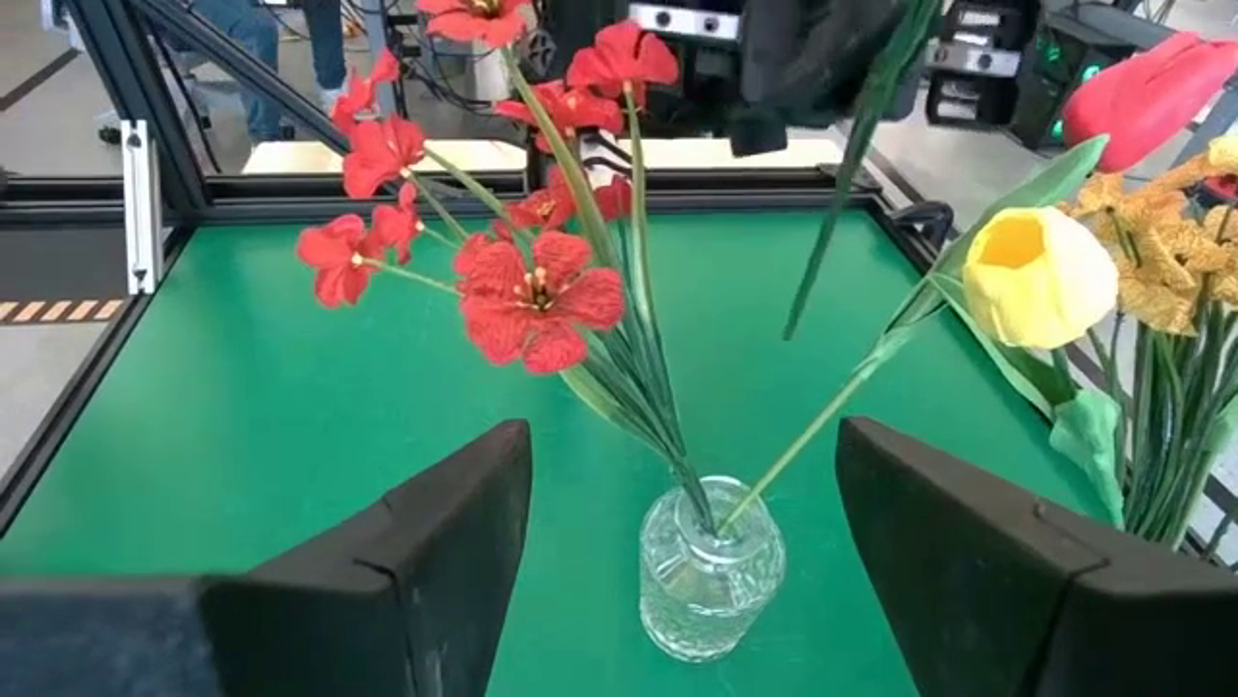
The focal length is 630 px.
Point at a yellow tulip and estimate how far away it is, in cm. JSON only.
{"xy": [1037, 268], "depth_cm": 15.1}
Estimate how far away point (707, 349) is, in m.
0.55
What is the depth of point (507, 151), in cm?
79.1
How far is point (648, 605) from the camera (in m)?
0.34
